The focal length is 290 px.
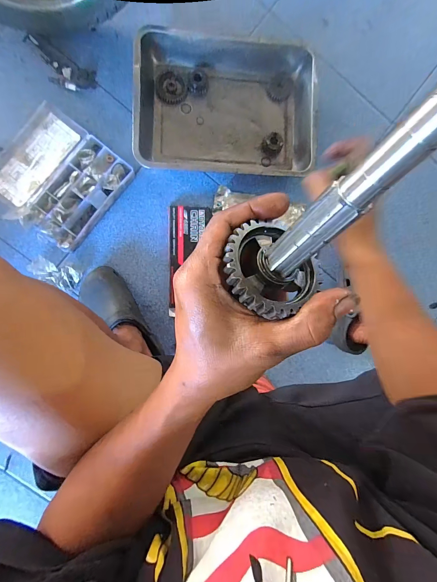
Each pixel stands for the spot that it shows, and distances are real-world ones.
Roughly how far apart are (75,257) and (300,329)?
601 millimetres

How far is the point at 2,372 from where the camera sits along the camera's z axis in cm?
19.9

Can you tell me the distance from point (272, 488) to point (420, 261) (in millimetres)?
718

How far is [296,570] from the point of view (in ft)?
0.628

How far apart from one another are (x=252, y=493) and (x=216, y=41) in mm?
812

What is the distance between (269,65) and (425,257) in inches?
23.64

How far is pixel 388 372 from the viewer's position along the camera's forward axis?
32.3 centimetres

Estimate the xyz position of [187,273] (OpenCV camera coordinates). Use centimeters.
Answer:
(-1.7, -1.0, 16.4)

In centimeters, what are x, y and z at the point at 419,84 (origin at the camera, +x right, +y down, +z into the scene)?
(49.1, -50.5, 70.2)

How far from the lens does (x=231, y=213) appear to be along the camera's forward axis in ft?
0.577

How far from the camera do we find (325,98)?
2.346 ft

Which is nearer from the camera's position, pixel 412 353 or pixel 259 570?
pixel 259 570

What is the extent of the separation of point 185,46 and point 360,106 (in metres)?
0.431

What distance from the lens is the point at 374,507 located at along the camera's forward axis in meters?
0.242

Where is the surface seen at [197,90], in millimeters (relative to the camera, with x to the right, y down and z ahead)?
(-47, -455, 653)

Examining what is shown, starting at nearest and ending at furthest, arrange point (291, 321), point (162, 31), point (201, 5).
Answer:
point (291, 321) < point (162, 31) < point (201, 5)

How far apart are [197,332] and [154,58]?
71.1 cm

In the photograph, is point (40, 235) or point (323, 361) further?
point (323, 361)

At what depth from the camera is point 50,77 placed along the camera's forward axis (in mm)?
607

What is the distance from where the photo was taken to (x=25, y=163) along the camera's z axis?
61.2 centimetres

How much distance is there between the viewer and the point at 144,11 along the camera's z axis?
2.039 ft

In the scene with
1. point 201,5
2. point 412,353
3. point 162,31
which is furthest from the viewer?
point 201,5
